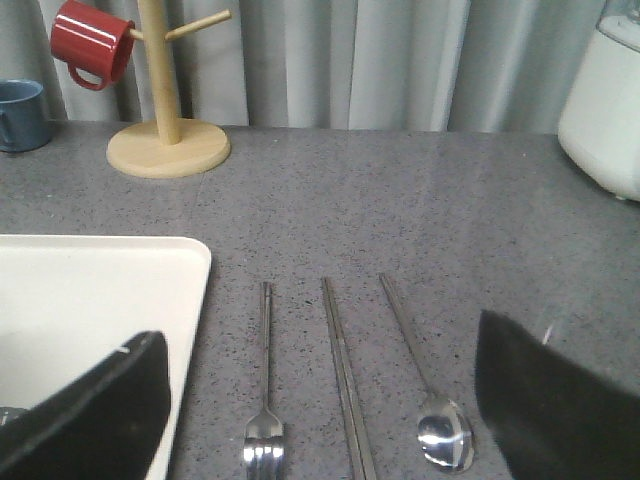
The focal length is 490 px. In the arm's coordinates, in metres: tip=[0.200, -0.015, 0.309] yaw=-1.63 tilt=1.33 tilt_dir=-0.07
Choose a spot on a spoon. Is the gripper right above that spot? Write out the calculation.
Spoon: pixel (430, 401)
Going straight down, the gripper lands: below the image
Error right in the image ≈ 0.074 m
Error up in the image ≈ 0.137 m
Image right, in the arm's axes = (cos(yaw), sin(yaw)) = (cos(-1.63), sin(-1.63)) = (-0.059, -0.998)
Image up, in the arm's axes = (-sin(yaw), cos(yaw)) = (0.998, -0.059)
Move = error right × image right + error up × image up = 0.074 × (-0.059, -0.998) + 0.137 × (0.998, -0.059) = (0.132, -0.082) m
Goal = tip + move = (0.200, -0.015) + (0.132, -0.082) = (0.332, -0.097) m
Length of the move = √(0.132² + (-0.082)²) = 0.155 m
Lined up (within 0.02 m)? 0.155 ≥ 0.02, so no
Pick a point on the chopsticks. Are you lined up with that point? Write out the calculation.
Chopsticks: pixel (345, 384)
Going straight down, the gripper lands: below the image
Error right in the image ≈ 0.016 m
Error up in the image ≈ 0.148 m
Image right, in the arm's axes = (cos(yaw), sin(yaw)) = (cos(-1.63), sin(-1.63)) = (-0.059, -0.998)
Image up, in the arm's axes = (-sin(yaw), cos(yaw)) = (0.998, -0.059)
Move = error right × image right + error up × image up = 0.016 × (-0.059, -0.998) + 0.148 × (0.998, -0.059) = (0.147, -0.025) m
Goal = tip + move = (0.200, -0.015) + (0.147, -0.025) = (0.347, -0.040) m
Length of the move = √(0.147² + (-0.025)²) = 0.149 m
Lined up (within 0.02 m)? 0.149 ≥ 0.02, so no
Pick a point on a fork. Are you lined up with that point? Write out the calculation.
Fork: pixel (265, 401)
Going straight down, the gripper lands: below the image
Error right in the image ≈ -0.040 m
Error up in the image ≈ 0.132 m
Image right, in the arm's axes = (cos(yaw), sin(yaw)) = (cos(-1.63), sin(-1.63)) = (-0.059, -0.998)
Image up, in the arm's axes = (-sin(yaw), cos(yaw)) = (0.998, -0.059)
Move = error right × image right + error up × image up = -0.040 × (-0.059, -0.998) + 0.132 × (0.998, -0.059) = (0.134, 0.032) m
Goal = tip + move = (0.200, -0.015) + (0.134, 0.032) = (0.334, 0.017) m
Length of the move = √(0.134² + 0.032²) = 0.138 m
Lined up (within 0.02 m)? 0.138 ≥ 0.02, so no
